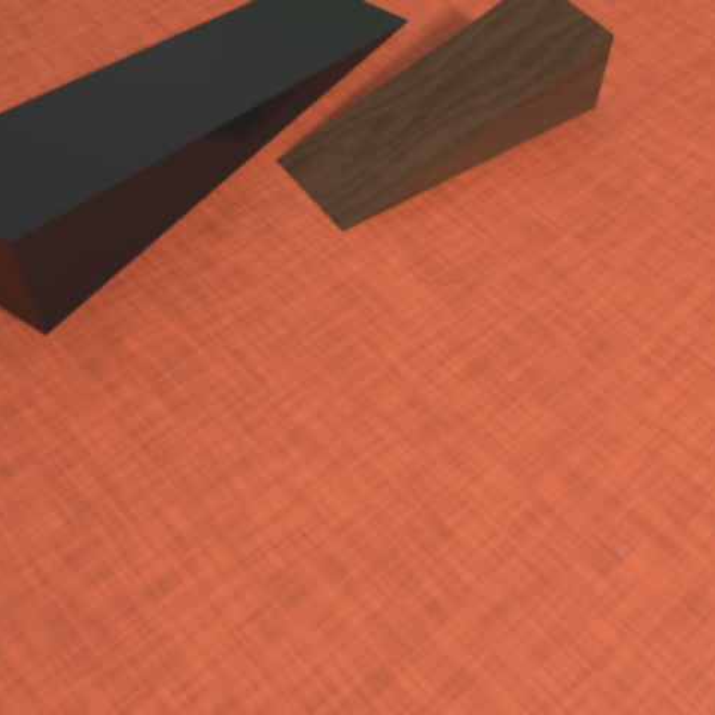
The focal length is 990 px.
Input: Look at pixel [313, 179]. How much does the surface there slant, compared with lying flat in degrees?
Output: approx. 16°
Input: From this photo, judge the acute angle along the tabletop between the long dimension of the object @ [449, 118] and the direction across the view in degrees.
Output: approx. 35°
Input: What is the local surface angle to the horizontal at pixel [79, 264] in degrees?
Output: approx. 90°
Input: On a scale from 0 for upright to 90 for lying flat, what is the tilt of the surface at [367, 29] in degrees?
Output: approx. 78°
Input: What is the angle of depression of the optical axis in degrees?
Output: approx. 54°
